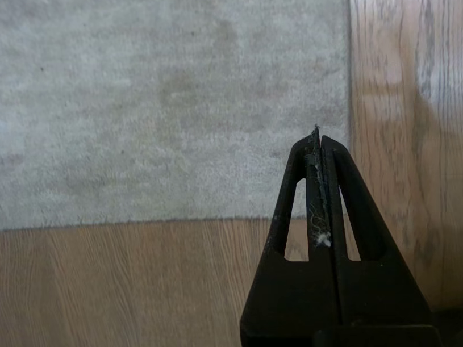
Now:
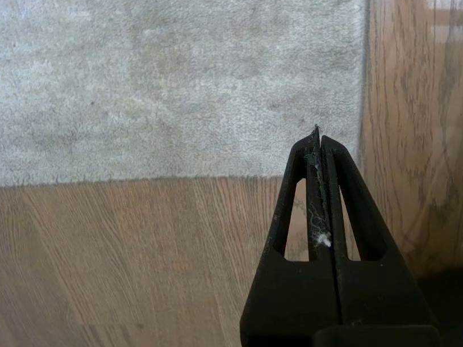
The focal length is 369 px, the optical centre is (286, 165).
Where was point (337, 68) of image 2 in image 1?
[327, 123]
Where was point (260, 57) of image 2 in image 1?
[265, 114]
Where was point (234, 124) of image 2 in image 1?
[241, 170]
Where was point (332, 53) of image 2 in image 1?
[322, 111]
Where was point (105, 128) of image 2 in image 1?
[131, 174]
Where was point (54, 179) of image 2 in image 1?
[79, 220]
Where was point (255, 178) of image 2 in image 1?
[258, 218]
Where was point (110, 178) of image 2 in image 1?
[129, 219]
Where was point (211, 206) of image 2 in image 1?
[217, 247]
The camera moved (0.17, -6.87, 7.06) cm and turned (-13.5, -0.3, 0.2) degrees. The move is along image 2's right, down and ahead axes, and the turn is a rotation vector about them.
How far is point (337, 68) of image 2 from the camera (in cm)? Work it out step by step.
In image 1: (327, 123)
Lens distortion: small
Without the rotation = (327, 123) rotated by (13.5, 0.3, -0.2) degrees = (331, 31)
Parallax in y = 31 − 68 = -37 px
Pixels from centre = 31 − 165 = -134 px
Depth = (focal length × move down − pixels from centre × move ahead) ÷ parallax = (369 × (-6.87) − (-134) × 7.06) ÷ (-37) = (-2535.03 − (-946.04)) ÷ (-37) = -1588.99 ÷ (-37) = 42.9 cm
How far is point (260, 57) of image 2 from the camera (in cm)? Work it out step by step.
In image 1: (265, 114)
Lens distortion: small
Without the rotation = (265, 114) rotated by (13.5, 0.3, -0.2) degrees = (265, 21)
Parallax in y = 21 − 57 = -36 px
Pixels from centre = 21 − 165 = -144 px
Depth = (focal length × move down − pixels from centre × move ahead) ÷ parallax = (369 × (-6.87) − (-144) × 7.06) ÷ (-36) = (-2535.03 − (-1016.64)) ÷ (-36) = -1518.39 ÷ (-36) = 42.2 cm
